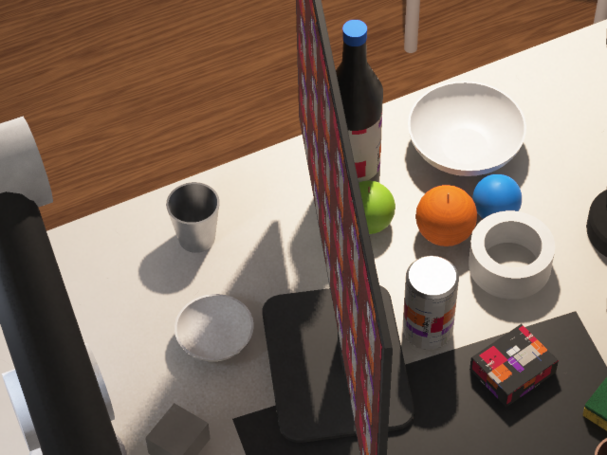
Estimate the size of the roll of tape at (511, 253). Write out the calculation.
Physical size ≈ 11.9 cm
Endpoints: (505, 298), (517, 212)
Apparent size = √((517 − 505)² + (298 − 212)²) = 87 px
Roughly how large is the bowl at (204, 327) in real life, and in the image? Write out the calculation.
Physical size ≈ 10.0 cm
Endpoints: (174, 327), (252, 327)
Apparent size = 252 − 174 = 78 px
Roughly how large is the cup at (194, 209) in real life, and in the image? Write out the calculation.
Physical size ≈ 9.3 cm
Endpoints: (186, 183), (208, 248)
Apparent size = √((208 − 186)² + (248 − 183)²) = 69 px
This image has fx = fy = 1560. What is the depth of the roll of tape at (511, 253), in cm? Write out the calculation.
Distance = focal length × physical size ÷ apparent size = 1560 × 11.9 ÷ 87 = 213.4 cm
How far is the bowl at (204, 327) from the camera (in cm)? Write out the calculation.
Distance = focal length × physical size ÷ apparent size = 1560 × 10.0 ÷ 78 = 200.0 cm
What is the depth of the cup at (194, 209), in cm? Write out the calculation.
Distance = focal length × physical size ÷ apparent size = 1560 × 9.3 ÷ 69 = 210.3 cm
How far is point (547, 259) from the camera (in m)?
2.034
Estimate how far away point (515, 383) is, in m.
1.940
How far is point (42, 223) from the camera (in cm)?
155.1
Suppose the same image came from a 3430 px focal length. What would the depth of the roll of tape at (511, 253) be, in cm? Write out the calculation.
Distance = focal length × physical size ÷ apparent size = 3430 × 11.9 ÷ 87 = 469.2 cm
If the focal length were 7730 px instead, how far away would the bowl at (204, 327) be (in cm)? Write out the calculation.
Distance = focal length × physical size ÷ apparent size = 7730 × 10.0 ÷ 78 = 991.0 cm
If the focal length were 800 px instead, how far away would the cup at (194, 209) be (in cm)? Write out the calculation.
Distance = focal length × physical size ÷ apparent size = 800 × 9.3 ÷ 69 = 107.8 cm
